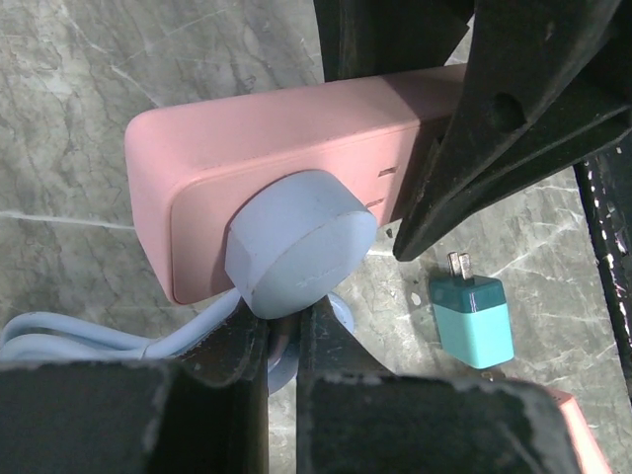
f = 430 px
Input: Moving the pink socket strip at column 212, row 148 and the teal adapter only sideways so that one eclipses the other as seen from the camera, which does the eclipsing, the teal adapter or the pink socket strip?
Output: The pink socket strip
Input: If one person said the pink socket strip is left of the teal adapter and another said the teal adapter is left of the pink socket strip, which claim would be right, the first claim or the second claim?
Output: The first claim
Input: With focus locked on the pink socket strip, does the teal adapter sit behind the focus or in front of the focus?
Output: Behind the focus
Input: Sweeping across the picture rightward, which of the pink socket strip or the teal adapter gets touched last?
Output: The teal adapter
